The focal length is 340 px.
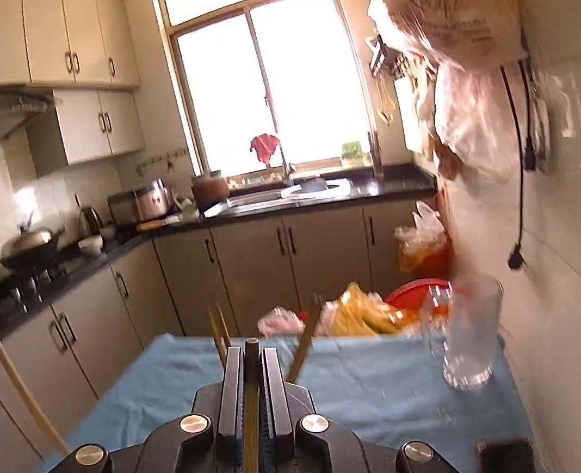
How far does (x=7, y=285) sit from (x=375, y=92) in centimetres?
214.1

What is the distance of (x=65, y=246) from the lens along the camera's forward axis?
1644 millimetres

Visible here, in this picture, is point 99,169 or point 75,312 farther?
point 99,169

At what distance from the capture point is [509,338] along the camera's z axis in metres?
0.651

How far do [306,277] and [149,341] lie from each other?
0.874 metres

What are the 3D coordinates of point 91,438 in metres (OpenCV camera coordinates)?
(-0.319, 0.327, 0.401)

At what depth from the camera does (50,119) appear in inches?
53.39

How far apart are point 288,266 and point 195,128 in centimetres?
120.3

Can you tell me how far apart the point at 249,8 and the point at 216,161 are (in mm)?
1097

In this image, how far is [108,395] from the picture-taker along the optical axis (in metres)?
0.512

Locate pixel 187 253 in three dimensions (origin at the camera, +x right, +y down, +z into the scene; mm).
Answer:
(-534, 86, 1688)

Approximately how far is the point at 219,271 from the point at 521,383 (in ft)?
4.744

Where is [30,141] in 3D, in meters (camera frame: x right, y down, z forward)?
(-1.443, -0.592, 1.424)

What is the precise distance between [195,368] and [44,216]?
5.192 feet

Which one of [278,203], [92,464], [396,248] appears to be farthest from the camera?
[278,203]

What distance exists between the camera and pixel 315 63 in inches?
74.23

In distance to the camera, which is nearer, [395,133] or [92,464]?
[92,464]

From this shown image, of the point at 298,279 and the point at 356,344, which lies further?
the point at 298,279

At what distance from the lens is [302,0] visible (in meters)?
1.761

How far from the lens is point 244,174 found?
2190 millimetres

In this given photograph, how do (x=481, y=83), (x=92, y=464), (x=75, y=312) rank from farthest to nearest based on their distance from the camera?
(x=75, y=312) → (x=481, y=83) → (x=92, y=464)

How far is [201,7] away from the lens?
1870mm

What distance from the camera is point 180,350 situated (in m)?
0.646
